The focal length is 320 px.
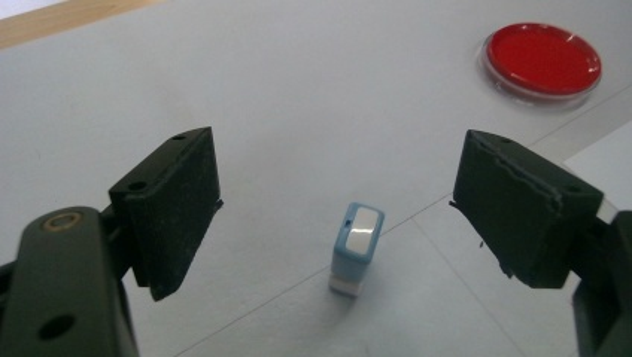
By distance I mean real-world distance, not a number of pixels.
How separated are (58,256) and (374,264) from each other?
0.139m

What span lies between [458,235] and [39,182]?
250mm

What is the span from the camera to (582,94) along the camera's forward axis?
21.8 centimetres

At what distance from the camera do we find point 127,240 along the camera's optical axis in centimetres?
7.3

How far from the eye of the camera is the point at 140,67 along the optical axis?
0.828 ft

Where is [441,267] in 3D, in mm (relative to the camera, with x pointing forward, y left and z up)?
(168, -66, -46)

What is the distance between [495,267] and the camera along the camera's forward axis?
0.551ft

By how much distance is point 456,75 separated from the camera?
0.803 feet

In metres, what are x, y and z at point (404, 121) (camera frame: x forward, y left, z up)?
(0.221, -0.060, 0.039)

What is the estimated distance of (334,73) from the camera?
9.70 inches

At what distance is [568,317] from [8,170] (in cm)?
32.6

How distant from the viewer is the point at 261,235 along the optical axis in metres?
0.178

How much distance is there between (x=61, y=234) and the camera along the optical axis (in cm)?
6.3

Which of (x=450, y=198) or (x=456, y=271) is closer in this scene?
(x=456, y=271)

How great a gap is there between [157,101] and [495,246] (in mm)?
231

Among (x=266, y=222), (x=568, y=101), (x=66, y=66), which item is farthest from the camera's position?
(x=66, y=66)

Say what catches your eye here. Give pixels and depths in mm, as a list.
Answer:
- red dish (541, 61): 232 mm
